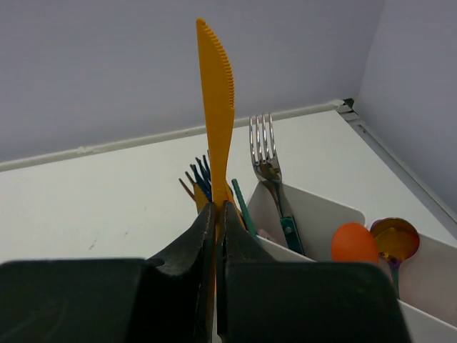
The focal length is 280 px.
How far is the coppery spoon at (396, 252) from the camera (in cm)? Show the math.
Real span ≈ 2.7 cm
Edge pixels: (384, 258), (419, 243)
Apparent span = √((419 − 384)² + (258 − 243)²) = 38 px
Distance = focal length × real span ÷ apparent span = 280 × 2.7 ÷ 38 = 19.9 cm
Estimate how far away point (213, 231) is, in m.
0.105
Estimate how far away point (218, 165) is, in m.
0.135
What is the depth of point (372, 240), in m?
0.205
